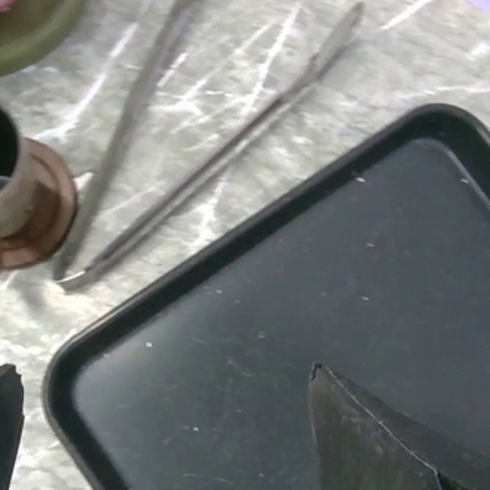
[request] If the camera rolled a full turn around its lens axis, which side of the image would the black tray @ (x=428, y=278) be on, right or left?
[reply] Right.
[request] If you stood where the camera is, facing the same way, which way, right or left, would you turn your head to look straight at the black tray @ (x=428, y=278)?
[reply] Right.
[request] If you ran np.flipud on the photo, which side would the brown saucer @ (x=31, y=245) appear on, left or right?
[reply] Left.
